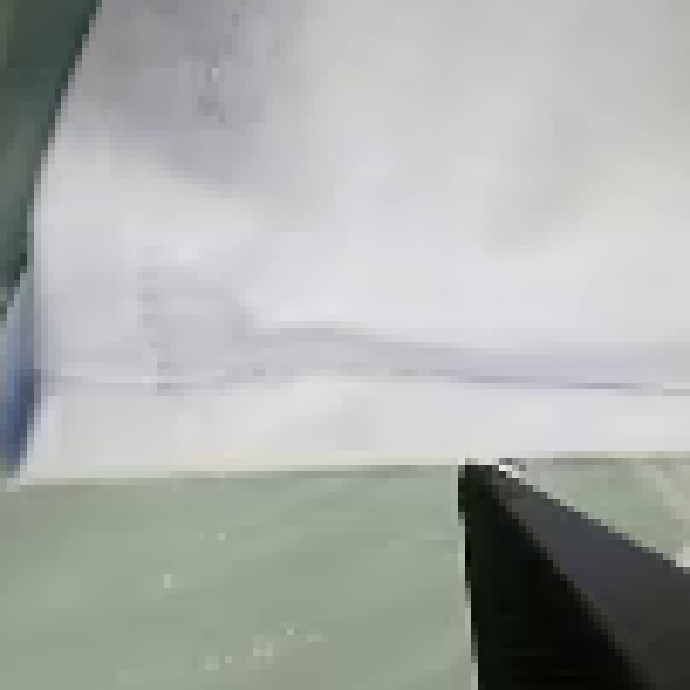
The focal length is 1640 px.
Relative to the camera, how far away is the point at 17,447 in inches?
6.83

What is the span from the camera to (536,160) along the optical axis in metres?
0.182

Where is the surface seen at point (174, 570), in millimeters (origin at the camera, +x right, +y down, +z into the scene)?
(-21, 28, 204)

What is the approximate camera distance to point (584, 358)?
0.681ft

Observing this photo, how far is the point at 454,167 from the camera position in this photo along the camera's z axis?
17.7 cm

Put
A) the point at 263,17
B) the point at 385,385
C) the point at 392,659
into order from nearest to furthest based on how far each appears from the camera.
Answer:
the point at 263,17 < the point at 385,385 < the point at 392,659

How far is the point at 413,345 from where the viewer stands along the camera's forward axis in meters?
0.191

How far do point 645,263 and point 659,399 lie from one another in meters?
0.029

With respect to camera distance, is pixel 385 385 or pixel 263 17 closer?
pixel 263 17

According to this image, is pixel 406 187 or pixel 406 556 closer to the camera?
pixel 406 187

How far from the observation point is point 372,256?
0.586ft

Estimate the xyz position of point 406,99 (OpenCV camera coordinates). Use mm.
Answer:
(6, -25, 169)

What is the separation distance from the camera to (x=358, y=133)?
169mm

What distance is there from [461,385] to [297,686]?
0.057m

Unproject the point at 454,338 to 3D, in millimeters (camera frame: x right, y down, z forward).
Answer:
(13, -1, 193)

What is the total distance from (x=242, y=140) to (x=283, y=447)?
0.044 meters

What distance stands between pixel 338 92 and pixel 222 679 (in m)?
0.094

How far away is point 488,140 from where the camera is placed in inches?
6.98

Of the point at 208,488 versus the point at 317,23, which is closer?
the point at 317,23

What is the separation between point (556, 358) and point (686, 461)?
0.137 ft

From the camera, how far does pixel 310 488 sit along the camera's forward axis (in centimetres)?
20.6

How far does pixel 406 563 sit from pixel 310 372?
47 mm

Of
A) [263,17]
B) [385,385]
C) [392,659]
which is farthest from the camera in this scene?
[392,659]
